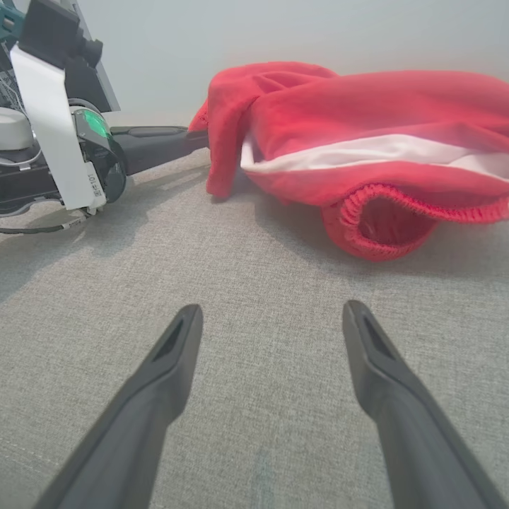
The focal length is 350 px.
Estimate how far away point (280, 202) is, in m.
0.24
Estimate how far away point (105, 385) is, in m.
0.18
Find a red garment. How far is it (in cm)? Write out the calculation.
Pixel: (407, 149)
Opposite edges: (402, 255), (412, 71)
Size in pixels = sqrt((412 - 402)^2 + (255 - 71)^2) = 184 px
True size ≈ 8.5 cm
Depth = focal length * true size / size in pixels = 350 * 8.5 / 184 = 16.2 cm
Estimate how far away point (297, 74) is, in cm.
21.5
